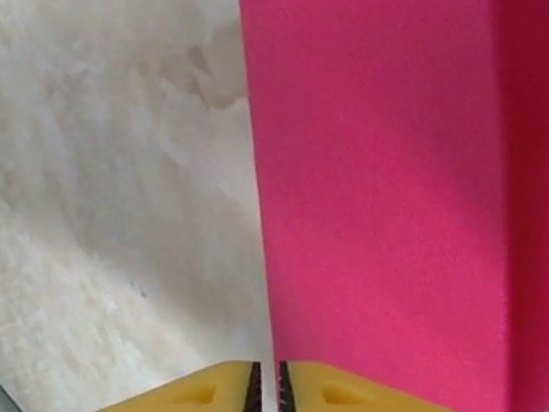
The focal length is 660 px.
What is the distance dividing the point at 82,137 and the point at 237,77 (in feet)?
0.415

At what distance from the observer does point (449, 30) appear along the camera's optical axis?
0.414 feet

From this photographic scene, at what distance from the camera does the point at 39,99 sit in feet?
1.075

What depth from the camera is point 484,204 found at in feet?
0.443

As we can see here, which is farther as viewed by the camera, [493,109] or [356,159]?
[356,159]

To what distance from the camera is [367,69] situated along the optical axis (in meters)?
0.149

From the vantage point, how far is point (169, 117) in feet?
0.768

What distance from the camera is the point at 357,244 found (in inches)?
6.73

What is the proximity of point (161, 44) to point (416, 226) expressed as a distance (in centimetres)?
12.0

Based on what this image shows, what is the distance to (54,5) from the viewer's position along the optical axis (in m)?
0.285

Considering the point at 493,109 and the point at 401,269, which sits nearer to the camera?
the point at 493,109

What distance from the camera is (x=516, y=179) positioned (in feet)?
0.422

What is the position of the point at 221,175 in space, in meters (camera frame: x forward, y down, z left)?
(0.218, -0.010, 0.018)

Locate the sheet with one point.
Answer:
(401,187)

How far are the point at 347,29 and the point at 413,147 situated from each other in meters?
0.032

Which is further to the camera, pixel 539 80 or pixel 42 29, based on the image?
pixel 42 29

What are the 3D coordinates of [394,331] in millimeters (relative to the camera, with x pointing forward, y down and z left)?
(168, 31, -30)

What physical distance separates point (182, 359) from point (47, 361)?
0.630 ft
